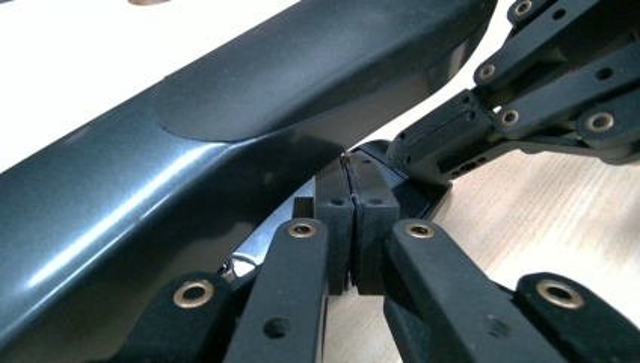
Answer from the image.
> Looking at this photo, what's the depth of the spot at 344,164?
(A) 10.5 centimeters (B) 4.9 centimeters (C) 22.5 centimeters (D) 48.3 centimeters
A
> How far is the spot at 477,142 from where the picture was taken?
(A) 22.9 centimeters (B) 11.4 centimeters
B
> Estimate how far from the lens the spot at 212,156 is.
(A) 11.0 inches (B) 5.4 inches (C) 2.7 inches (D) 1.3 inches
C
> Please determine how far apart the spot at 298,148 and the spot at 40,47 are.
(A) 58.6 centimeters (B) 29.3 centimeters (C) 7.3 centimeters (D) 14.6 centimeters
B
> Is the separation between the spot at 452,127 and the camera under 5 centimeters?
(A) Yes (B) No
B
